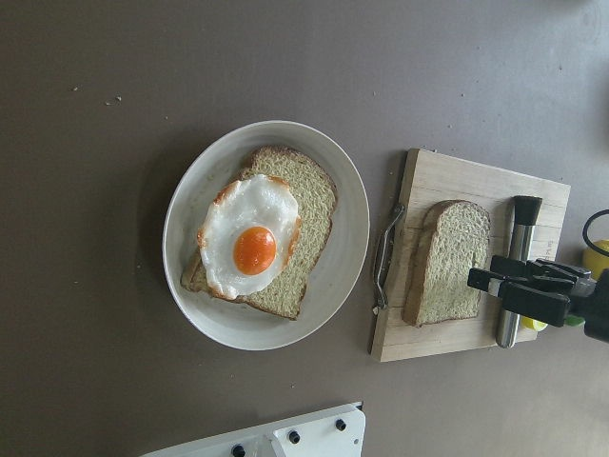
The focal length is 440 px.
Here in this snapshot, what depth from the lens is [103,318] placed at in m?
0.337

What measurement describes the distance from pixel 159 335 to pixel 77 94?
192 millimetres

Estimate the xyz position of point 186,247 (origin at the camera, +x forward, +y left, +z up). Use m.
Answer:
(0.355, 0.095, -0.013)

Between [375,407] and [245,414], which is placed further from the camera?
[375,407]

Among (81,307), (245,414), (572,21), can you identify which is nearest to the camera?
(81,307)

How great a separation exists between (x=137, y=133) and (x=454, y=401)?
0.535 metres

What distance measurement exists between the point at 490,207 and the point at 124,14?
1.481 feet

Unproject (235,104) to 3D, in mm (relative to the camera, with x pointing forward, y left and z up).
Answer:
(363, 57, 104)

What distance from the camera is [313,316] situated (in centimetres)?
42.2

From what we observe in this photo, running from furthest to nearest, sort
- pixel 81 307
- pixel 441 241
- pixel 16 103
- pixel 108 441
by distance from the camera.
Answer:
1. pixel 441 241
2. pixel 108 441
3. pixel 81 307
4. pixel 16 103

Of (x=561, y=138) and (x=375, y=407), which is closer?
(x=375, y=407)

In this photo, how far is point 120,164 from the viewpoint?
324 mm

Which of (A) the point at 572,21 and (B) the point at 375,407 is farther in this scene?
(A) the point at 572,21

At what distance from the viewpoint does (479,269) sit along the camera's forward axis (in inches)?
20.41

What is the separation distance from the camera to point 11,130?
285 millimetres

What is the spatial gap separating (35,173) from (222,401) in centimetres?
24.8

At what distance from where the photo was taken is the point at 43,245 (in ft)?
1.005

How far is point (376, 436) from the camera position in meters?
0.537

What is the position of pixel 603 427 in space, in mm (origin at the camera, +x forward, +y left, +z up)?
(943, -642, -423)

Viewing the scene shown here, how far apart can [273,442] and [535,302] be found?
0.297m

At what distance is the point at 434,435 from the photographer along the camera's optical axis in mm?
603

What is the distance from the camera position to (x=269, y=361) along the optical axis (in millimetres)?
428

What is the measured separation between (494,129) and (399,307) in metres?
0.257
